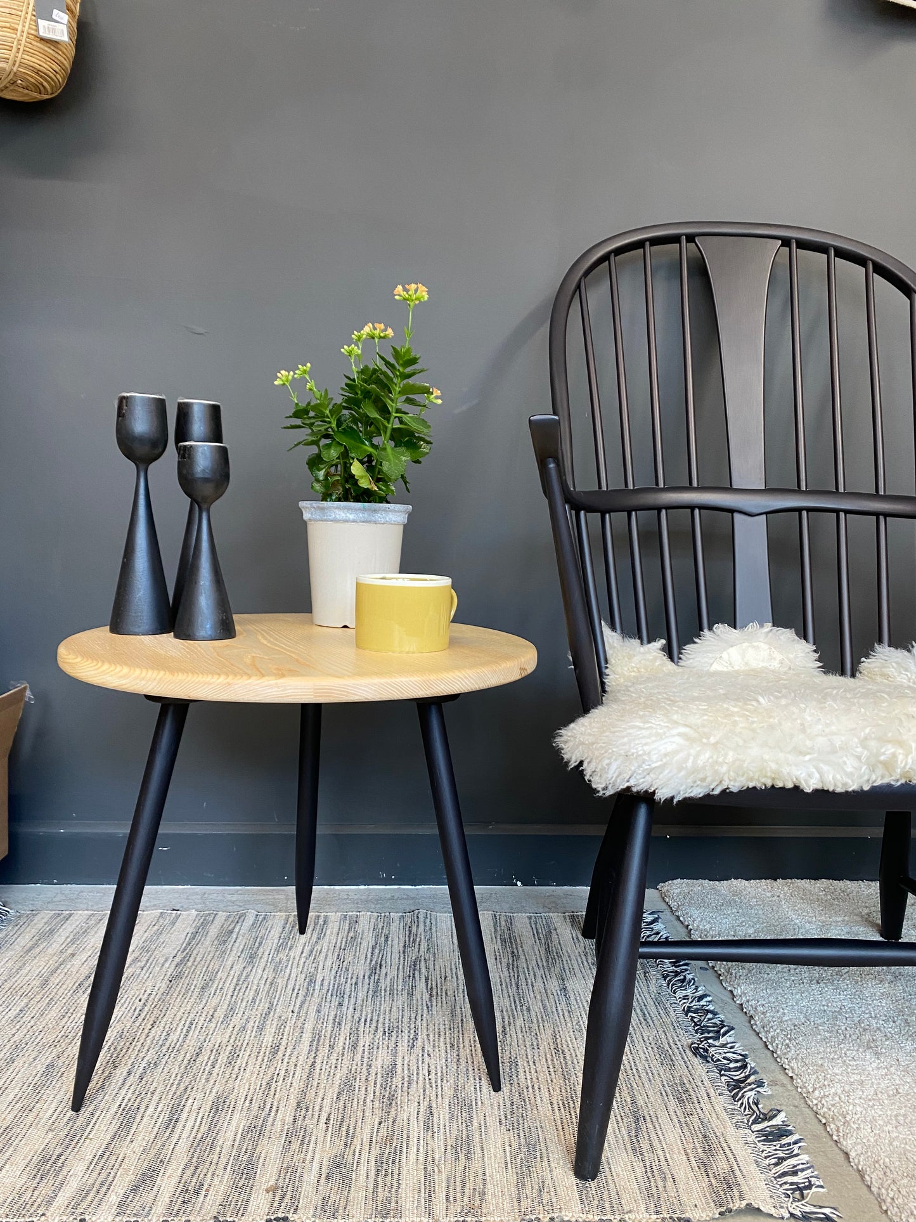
Can you tell if the ash wood table top at (x=292, y=665) is more than 0.41 m away from the camera?
Answer: yes
Determine whether the black tapered table leg at (x=130, y=891) or the white ceramic plant pot at (x=348, y=553) is closer to the camera.
Answer: black tapered table leg
How far from the camera would you say the spot at pixel (x=442, y=262) is, in m? Just the number.
Answer: 1.53
